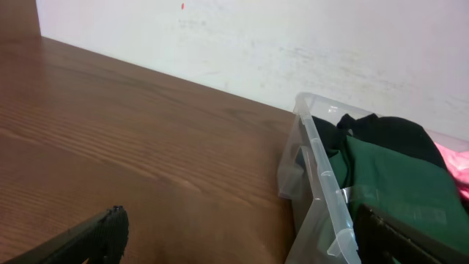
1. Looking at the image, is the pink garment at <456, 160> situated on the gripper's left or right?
right
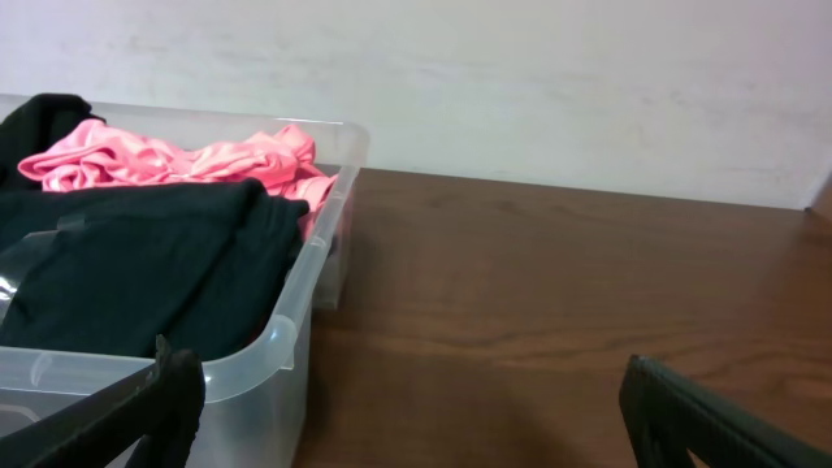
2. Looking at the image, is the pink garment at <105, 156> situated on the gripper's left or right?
left
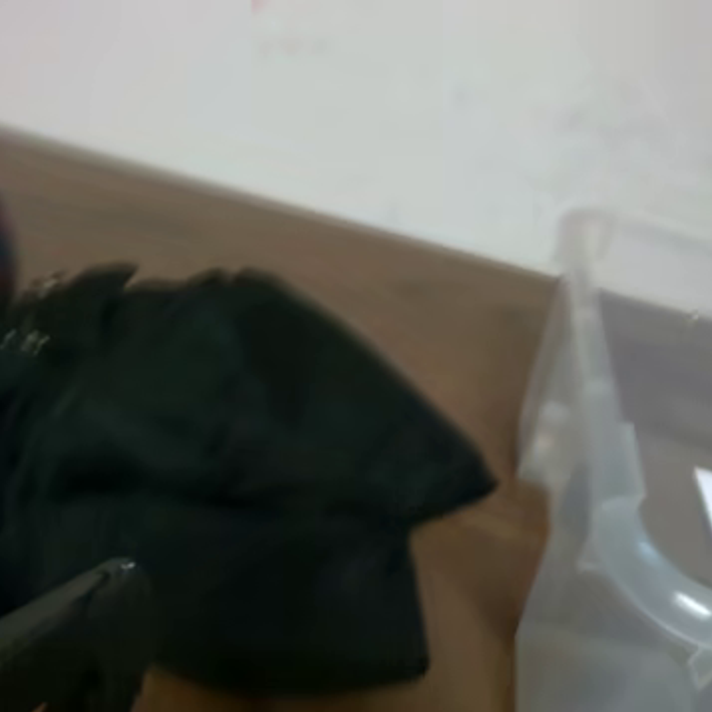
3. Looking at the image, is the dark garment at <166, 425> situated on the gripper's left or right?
left
